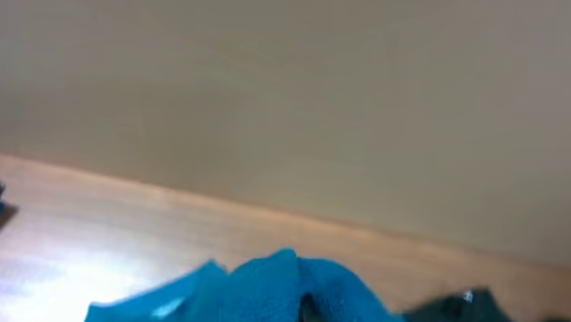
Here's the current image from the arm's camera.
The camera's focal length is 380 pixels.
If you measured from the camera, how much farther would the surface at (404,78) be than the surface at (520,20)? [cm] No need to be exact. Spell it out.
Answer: Seven centimetres.
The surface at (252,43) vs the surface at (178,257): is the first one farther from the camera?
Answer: Nope.
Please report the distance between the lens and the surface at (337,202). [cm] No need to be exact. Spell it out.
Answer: Fifty-seven centimetres.
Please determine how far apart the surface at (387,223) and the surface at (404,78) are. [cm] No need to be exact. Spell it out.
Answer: Twenty-seven centimetres.
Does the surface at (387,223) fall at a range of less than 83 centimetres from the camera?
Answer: Yep.
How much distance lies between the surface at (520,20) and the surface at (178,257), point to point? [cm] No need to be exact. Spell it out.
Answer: Fifty-two centimetres.
